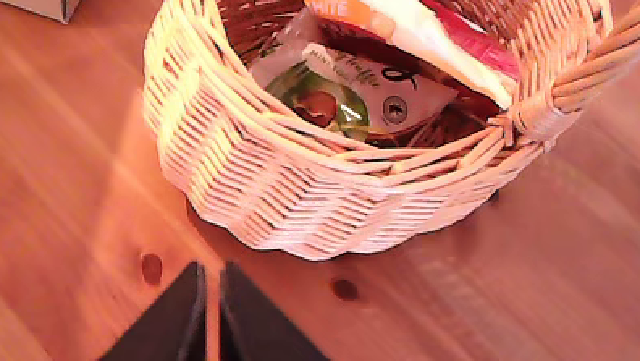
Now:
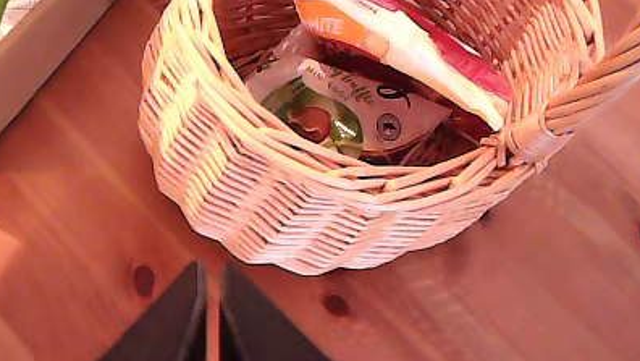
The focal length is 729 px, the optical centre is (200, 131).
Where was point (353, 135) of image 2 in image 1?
[359, 118]
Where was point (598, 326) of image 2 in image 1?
[610, 305]
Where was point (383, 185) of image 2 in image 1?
[390, 167]
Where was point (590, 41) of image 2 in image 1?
[597, 17]
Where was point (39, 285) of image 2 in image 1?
[47, 276]
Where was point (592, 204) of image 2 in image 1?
[602, 183]
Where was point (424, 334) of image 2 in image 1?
[434, 316]
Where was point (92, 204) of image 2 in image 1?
[99, 194]
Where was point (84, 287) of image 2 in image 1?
[92, 276]
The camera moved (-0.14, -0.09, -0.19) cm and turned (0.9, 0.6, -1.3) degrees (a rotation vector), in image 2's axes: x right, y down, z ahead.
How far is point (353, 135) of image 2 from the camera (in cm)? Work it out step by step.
Same point in image 1: (359, 118)
Lens distortion: small
Without the rotation = (359, 118) rotated by (-0.9, -0.6, 1.3) degrees = (351, 133)
Shift in x = 351 - 353 = -2 px, too small to triangulate
Depth ≈ 37.0 cm
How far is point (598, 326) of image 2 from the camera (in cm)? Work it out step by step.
Same point in image 1: (610, 305)
Lens distortion: small
Without the rotation = (610, 305) rotated by (-0.9, -0.6, 1.3) degrees = (597, 325)
Shift in x = 597 - 598 = -1 px, too small to triangulate
Depth ≈ 40.5 cm
